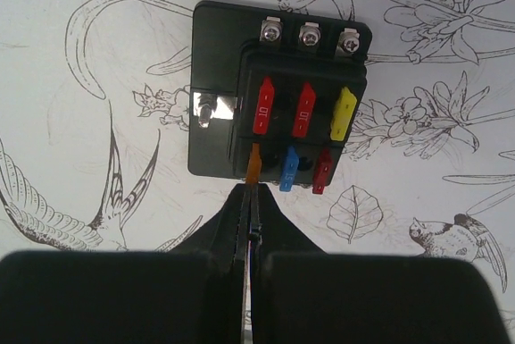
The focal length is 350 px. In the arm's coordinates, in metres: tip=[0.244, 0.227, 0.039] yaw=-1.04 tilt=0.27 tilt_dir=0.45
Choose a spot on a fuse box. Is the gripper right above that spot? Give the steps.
Fuse box: pixel (220, 48)
Spot straight below the gripper: (241, 176)
Offset right in the image ≈ -0.007 m
Offset up in the image ≈ 0.053 m
Image right, in the arm's axes = (cos(yaw), sin(yaw)) = (cos(-1.04), sin(-1.04)) = (0.506, -0.862)
Image up, in the arm's axes = (-sin(yaw), cos(yaw)) = (0.862, 0.506)
Move = offset right × image right + offset up × image up = -0.007 × (0.506, -0.862) + 0.053 × (0.862, 0.506) = (0.042, 0.033) m
New position = tip + move = (0.244, 0.227) + (0.042, 0.033) = (0.286, 0.260) m
Distance to move = √(0.042² + 0.033²) = 0.053 m
Lined up (within 0.02 m)? 0.053 ≥ 0.02, so no
